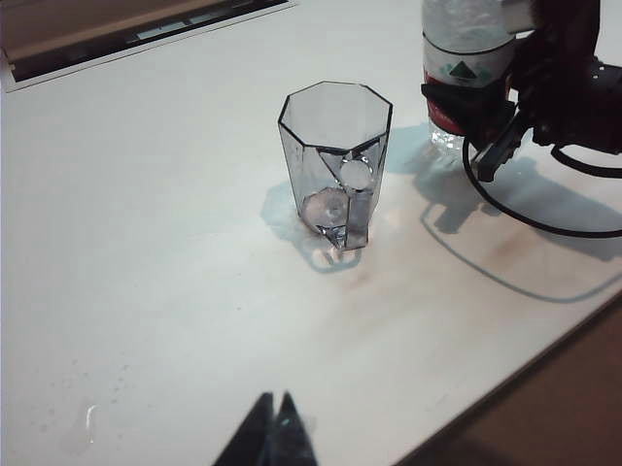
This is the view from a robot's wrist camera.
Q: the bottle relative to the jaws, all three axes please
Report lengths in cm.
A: Along the gripper's own axes, the bottle is offset from the fingertips by 11.2 cm to the right, 3.5 cm up and 27.7 cm forward.
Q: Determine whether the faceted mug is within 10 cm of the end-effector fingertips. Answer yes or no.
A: No.
